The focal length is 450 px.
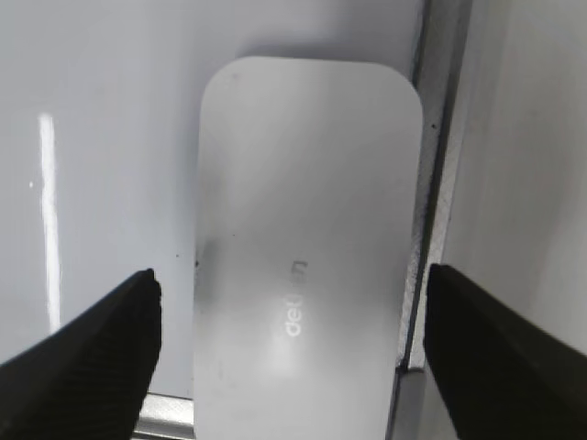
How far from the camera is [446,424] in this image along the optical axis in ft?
0.594

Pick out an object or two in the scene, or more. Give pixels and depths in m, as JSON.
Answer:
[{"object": "eraser", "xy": [307, 247], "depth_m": 0.137}]

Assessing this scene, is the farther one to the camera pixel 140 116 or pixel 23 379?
pixel 140 116

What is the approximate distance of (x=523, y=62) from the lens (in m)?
0.152

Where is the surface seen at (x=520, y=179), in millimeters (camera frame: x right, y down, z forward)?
(79, -9, 160)

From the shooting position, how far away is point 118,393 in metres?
0.094

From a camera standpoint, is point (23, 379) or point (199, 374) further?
point (199, 374)

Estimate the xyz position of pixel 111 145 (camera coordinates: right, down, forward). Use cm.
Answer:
(-6.8, -2.2, 16.8)

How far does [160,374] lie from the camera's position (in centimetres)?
18.2

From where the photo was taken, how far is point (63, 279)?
18.0cm

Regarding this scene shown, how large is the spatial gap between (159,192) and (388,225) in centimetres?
8.7

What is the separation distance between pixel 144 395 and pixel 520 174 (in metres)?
0.138

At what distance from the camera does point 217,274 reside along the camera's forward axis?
0.139 meters

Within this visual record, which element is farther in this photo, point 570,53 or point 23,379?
point 570,53

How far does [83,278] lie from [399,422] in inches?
5.22

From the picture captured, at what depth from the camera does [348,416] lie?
14.7 cm

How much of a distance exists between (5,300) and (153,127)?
9.7 cm

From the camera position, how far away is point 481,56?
0.502ft
